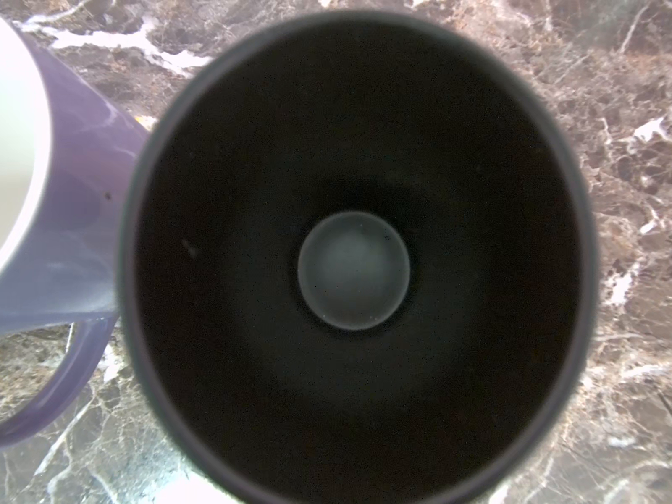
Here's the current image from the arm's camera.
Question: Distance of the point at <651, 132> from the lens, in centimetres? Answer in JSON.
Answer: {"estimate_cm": 15.8}

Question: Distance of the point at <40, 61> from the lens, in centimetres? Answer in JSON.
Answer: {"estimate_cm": 7.7}

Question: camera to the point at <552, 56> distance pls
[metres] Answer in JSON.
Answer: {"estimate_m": 0.165}

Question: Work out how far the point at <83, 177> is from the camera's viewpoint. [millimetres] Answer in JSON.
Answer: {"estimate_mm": 80}

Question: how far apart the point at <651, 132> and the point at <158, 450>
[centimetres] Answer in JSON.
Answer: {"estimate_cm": 32.9}

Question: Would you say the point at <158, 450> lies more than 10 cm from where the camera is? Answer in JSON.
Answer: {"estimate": true}

